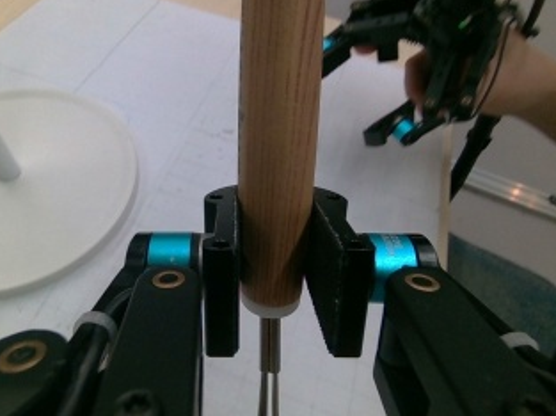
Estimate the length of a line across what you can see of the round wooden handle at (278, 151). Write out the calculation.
Real span ~ 1.7 cm
Opposite edges: (239, 150), (315, 153)
Span in the image = sqrt((315 - 239)**2 + (153 - 150)**2) = 76 px
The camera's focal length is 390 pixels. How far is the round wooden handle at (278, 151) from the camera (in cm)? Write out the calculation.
Distance from the camera = focal length * real span / span in the image = 390 * 1.7 / 76 = 8.7 cm
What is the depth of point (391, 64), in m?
0.470
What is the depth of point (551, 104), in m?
0.313
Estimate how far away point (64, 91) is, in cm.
37.9
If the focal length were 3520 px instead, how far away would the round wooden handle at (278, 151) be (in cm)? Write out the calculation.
Distance from the camera = focal length * real span / span in the image = 3520 * 1.7 / 76 = 78.7 cm
